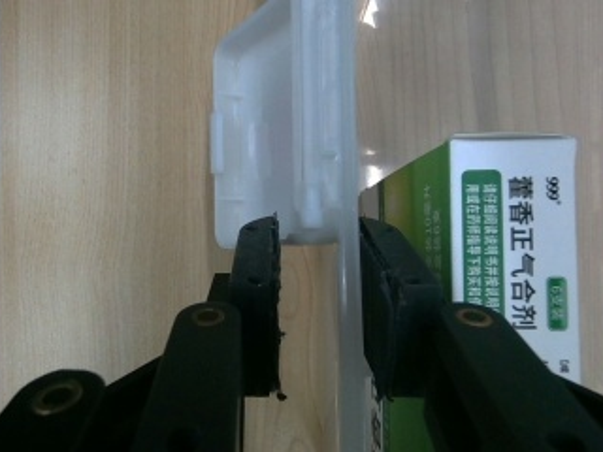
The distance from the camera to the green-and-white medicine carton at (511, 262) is 9.2 centimeters.
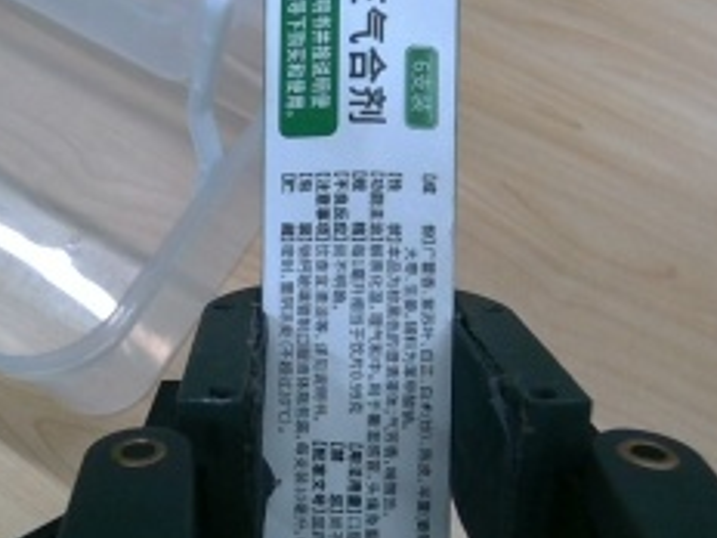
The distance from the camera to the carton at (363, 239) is 9.6 centimeters.
